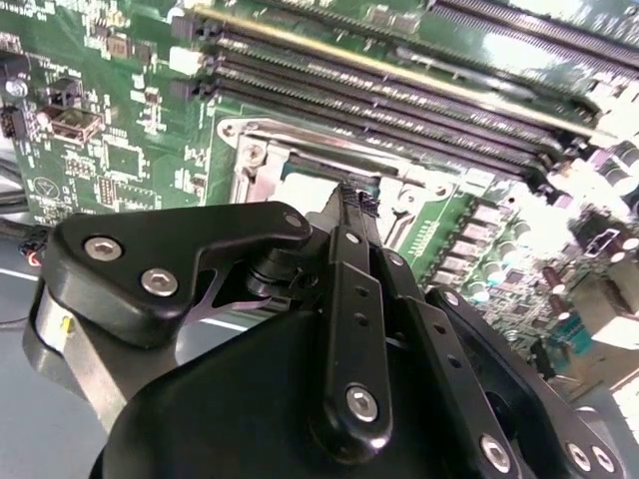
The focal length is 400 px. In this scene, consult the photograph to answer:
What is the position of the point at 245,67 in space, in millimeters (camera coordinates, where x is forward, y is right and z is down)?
(144, -27, -62)

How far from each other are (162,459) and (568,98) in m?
0.16

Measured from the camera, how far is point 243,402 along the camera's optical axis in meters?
0.06

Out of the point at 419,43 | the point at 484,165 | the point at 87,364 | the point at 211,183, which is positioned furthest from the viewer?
the point at 211,183

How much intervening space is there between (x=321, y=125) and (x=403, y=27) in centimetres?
4.5

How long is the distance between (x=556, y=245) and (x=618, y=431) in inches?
3.67

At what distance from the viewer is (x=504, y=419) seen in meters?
0.09

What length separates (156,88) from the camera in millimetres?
156

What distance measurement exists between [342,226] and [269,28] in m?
0.06

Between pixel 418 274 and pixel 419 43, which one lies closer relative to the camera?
pixel 419 43

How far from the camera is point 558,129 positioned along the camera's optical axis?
148 mm

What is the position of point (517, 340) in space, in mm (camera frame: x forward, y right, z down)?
(233, 118, 61)

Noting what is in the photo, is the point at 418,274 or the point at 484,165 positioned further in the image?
the point at 418,274

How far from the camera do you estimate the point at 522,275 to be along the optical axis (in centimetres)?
19.9

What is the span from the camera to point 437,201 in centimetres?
17.7

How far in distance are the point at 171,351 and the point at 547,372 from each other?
21.7cm

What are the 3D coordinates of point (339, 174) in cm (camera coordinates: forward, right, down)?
(16.9, 0.9, -2.7)

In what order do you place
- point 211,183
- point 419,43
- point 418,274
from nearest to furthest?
point 419,43
point 211,183
point 418,274

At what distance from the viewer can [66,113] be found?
16.0 centimetres

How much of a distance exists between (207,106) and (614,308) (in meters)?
0.20

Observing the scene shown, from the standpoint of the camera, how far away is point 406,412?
0.07 metres

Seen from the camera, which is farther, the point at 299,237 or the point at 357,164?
the point at 357,164

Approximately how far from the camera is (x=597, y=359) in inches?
8.08
